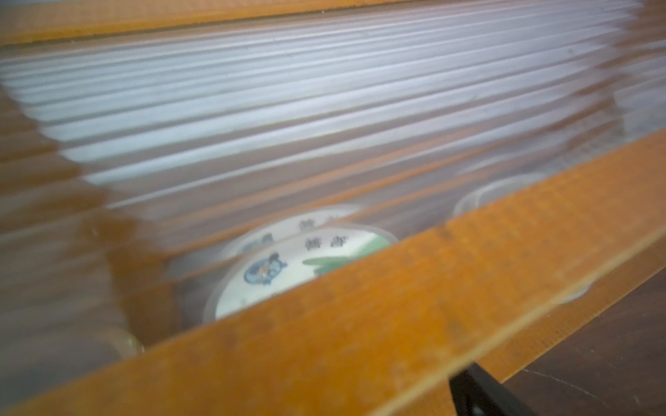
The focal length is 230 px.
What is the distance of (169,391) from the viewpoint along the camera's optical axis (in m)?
0.059

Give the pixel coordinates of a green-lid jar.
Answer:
(299, 267)

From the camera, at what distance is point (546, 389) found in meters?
0.167

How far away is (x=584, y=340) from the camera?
185 millimetres

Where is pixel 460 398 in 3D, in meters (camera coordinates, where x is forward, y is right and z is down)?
(0.083, 0.045, 0.059)

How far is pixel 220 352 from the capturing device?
2.63 inches

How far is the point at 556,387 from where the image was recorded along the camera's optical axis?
168 millimetres

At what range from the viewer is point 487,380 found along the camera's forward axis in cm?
7.4

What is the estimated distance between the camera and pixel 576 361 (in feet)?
0.582

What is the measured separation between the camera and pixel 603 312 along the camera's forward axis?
19.7cm
